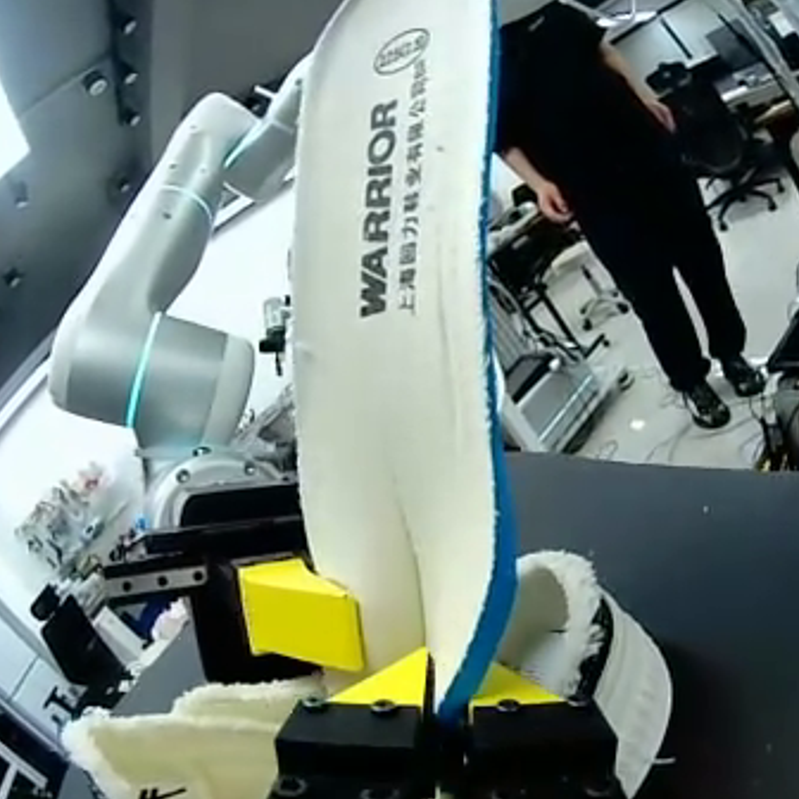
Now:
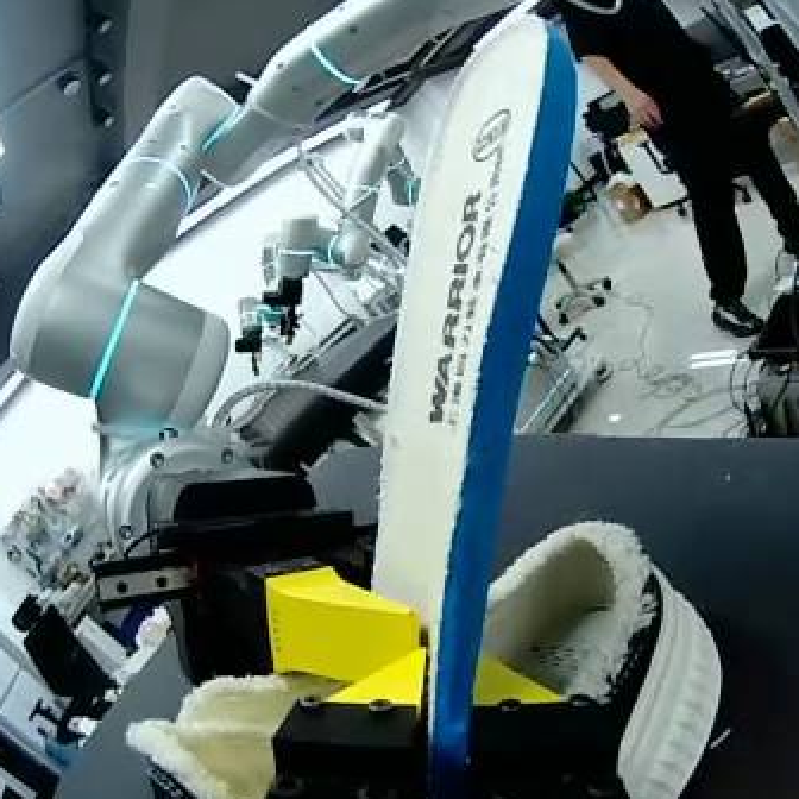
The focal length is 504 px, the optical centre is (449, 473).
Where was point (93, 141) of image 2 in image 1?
[120, 140]
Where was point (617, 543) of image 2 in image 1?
[574, 573]
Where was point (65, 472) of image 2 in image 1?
[88, 465]
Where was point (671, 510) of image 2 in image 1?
[650, 538]
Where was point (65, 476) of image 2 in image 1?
[88, 469]
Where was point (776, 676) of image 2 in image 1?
[727, 711]
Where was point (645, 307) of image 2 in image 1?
hidden
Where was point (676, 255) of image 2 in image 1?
hidden
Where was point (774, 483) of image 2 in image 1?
[750, 517]
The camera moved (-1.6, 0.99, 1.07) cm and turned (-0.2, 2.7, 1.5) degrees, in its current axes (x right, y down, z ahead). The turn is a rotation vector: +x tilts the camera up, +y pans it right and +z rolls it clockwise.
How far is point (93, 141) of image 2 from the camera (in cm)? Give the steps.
Same point in image 1: (120, 140)
Lens distortion: too large to triangulate
Depth ≈ 255.8 cm
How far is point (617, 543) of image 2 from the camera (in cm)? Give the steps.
Same point in image 1: (574, 573)
Lens distortion: small
Without the rotation = (574, 573) rotated by (0.2, -2.7, -1.5) degrees = (551, 567)
Parallax in x = 551 − 617 = -66 px
Pixels from centre = 551 − 449 = 102 px
Depth = (focal length × move right − pixels from centre × move ahead) ÷ parallax = (504 × (-1.6) − 102 × 1.07) ÷ (-66) = (-806.4 − 109.14) ÷ (-66) = -915.54 ÷ (-66) = 13.9 cm
